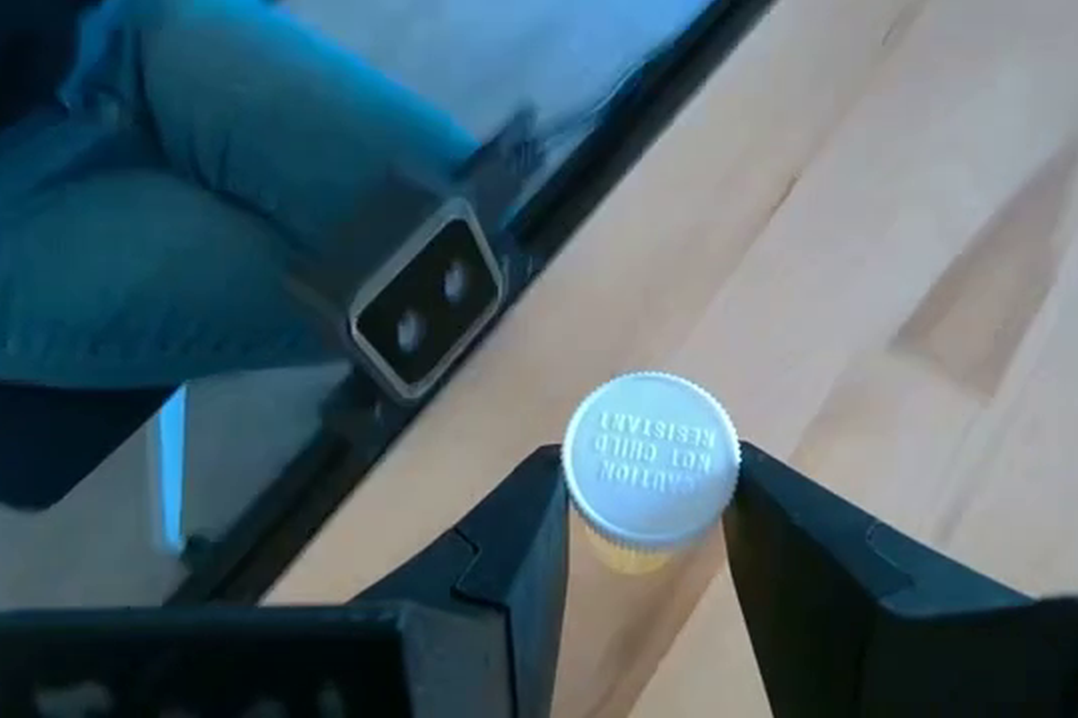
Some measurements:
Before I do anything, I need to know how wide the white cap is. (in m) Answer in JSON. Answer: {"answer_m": 0.026}
